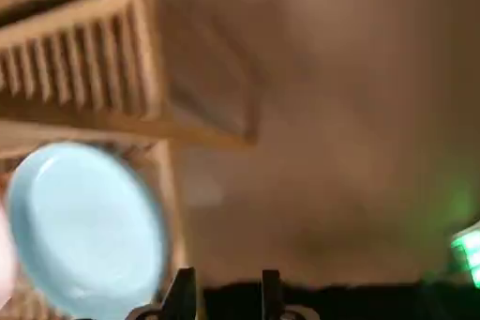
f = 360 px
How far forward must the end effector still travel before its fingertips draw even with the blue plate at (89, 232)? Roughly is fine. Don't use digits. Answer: two hundred fourteen millimetres
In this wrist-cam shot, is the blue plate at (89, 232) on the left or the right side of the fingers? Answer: left
